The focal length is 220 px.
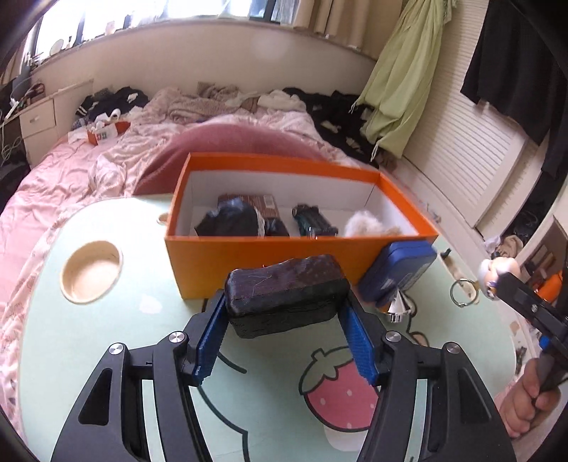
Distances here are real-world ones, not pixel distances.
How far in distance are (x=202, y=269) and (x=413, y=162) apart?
3.613 ft

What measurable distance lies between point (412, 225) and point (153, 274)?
27.2 cm

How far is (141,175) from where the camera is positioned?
0.792 feet

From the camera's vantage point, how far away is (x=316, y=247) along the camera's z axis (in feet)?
0.471

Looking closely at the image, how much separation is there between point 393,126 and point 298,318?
1.022 meters

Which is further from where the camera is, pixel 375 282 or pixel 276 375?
pixel 375 282

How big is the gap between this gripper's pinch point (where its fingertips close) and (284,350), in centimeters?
5.0

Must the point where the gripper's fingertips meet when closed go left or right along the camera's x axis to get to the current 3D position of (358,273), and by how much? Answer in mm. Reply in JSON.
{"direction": "right", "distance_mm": 66}

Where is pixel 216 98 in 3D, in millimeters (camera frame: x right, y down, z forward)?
(-347, -725, 924)

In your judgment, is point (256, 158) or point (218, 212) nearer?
point (218, 212)

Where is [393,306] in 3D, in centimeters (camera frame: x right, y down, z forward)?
(9.7, 5.9, 17.0)

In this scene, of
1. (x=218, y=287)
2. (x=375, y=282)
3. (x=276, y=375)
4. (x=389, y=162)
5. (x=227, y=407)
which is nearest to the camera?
(x=227, y=407)

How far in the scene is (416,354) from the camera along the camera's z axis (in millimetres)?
67

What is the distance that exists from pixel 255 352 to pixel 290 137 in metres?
0.330

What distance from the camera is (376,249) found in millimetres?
164

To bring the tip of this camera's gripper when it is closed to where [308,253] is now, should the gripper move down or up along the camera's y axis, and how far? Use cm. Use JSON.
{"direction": "up", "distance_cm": 2.5}

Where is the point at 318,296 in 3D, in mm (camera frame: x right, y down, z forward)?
(16, 27, 100)

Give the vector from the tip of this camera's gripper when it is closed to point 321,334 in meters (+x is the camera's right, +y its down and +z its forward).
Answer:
(0.031, 0.041, 0.031)

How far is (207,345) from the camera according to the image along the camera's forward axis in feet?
0.255

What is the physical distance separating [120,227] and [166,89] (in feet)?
3.657

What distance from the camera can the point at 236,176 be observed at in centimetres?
22.6

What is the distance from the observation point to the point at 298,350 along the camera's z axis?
0.149 m

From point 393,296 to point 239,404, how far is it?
15.4cm

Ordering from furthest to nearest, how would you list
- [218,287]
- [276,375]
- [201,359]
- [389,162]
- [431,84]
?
[389,162] → [431,84] → [218,287] → [276,375] → [201,359]

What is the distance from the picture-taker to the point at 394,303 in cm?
17.1

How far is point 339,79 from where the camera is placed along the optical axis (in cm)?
106.1

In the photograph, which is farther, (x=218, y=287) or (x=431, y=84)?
(x=431, y=84)
